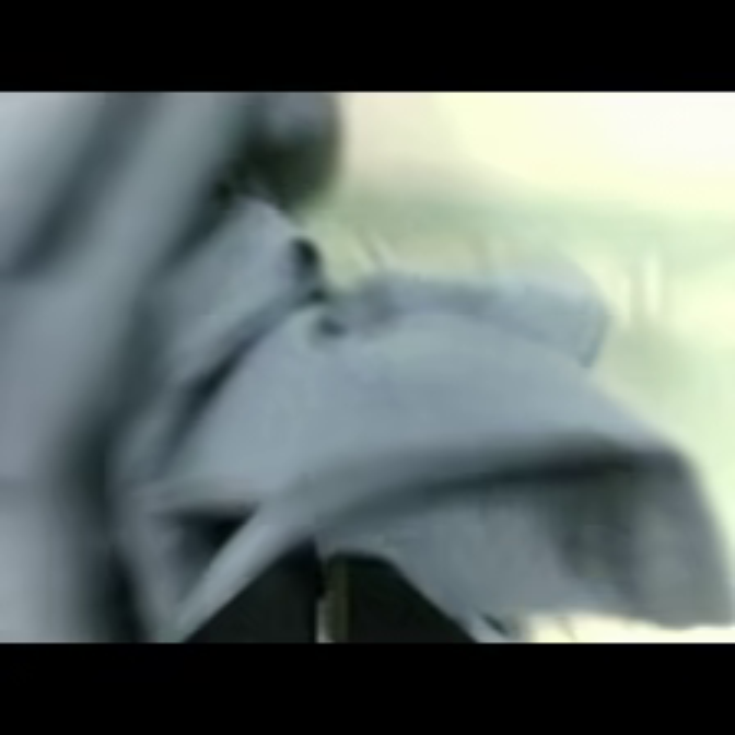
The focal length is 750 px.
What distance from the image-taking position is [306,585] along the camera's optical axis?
159 millimetres

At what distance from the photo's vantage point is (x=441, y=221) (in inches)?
8.01

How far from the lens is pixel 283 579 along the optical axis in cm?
16.0

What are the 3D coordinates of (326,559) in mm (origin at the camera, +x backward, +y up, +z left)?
(-181, -36, -2)

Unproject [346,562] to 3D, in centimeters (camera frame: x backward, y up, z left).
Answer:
(-17.4, -3.6, -0.6)

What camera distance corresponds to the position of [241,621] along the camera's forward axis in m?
0.138

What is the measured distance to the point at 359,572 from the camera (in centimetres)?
16.6

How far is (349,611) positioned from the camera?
162 millimetres

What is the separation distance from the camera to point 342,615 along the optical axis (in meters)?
0.169

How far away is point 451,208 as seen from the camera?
0.200 m

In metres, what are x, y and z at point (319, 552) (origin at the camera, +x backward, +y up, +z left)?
(-0.181, -0.035, 0.000)

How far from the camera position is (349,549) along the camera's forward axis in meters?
0.182
